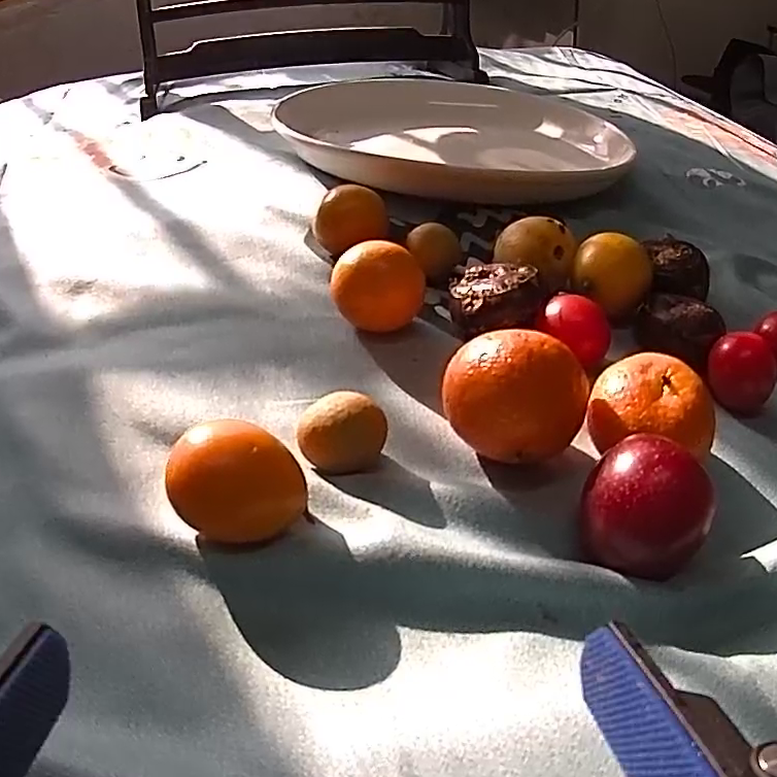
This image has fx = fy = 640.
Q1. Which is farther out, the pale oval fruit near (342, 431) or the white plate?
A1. The white plate

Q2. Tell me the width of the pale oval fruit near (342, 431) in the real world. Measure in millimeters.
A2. Approximately 28 millimetres

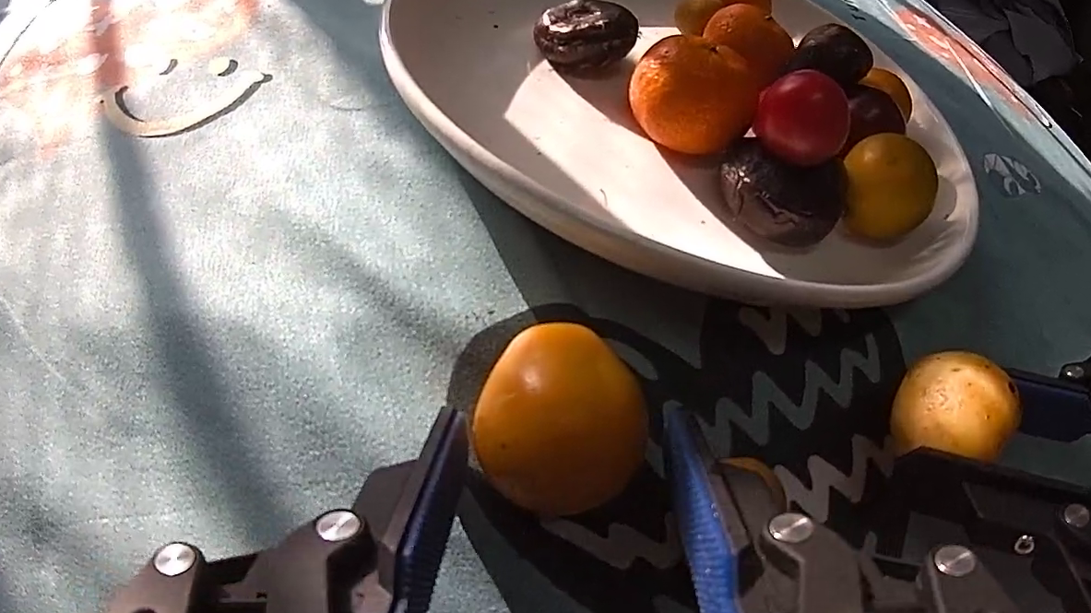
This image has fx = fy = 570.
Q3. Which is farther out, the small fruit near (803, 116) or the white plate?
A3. The white plate

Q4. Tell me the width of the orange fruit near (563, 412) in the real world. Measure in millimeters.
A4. Approximately 38 millimetres

